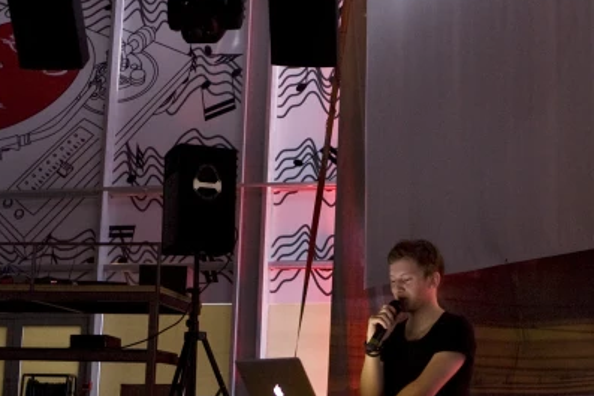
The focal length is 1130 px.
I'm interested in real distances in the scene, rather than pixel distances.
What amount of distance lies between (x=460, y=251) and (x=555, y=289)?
64 cm

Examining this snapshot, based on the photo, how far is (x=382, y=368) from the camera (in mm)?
3412

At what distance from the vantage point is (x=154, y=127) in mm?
11262

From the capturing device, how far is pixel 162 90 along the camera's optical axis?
1130cm

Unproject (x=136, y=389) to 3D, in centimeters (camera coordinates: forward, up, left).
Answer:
(849, -139, 116)

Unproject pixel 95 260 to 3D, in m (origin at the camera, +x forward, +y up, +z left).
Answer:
(11.11, -0.60, 1.92)

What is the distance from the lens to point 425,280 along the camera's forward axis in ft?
11.2

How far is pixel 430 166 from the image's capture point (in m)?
7.54

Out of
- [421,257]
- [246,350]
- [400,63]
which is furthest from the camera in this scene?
[246,350]

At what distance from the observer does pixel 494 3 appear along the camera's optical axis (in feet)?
23.5

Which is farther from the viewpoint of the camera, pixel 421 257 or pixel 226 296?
pixel 226 296

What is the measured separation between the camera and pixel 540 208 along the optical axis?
6.44 metres

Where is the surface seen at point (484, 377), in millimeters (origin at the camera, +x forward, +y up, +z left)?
(7477, -1191, -1239)

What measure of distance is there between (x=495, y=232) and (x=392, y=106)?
1617 millimetres

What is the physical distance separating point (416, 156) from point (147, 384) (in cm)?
266

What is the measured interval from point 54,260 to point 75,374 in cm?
112

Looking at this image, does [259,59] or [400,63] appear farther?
[259,59]

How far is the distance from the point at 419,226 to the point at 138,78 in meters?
4.71

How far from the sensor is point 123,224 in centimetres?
1121

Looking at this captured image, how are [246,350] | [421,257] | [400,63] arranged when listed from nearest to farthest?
[421,257] < [400,63] < [246,350]

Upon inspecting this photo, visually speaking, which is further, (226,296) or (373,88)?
(226,296)

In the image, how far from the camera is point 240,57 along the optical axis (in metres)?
11.1

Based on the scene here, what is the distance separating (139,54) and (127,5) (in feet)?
1.81
